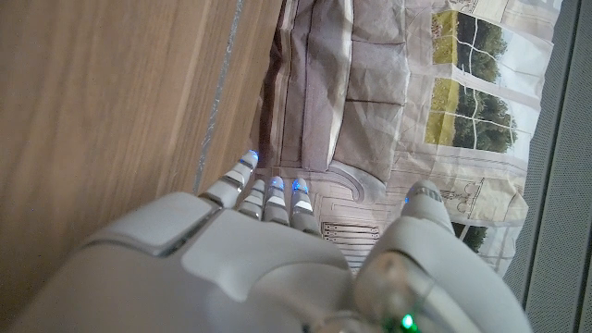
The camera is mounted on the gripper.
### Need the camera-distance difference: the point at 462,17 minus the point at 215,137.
approximately 8.8 in

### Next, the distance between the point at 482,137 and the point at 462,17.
approximately 11.6 in

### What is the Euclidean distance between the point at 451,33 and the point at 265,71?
approximately 19.0 in

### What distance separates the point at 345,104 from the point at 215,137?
approximately 14.1 in

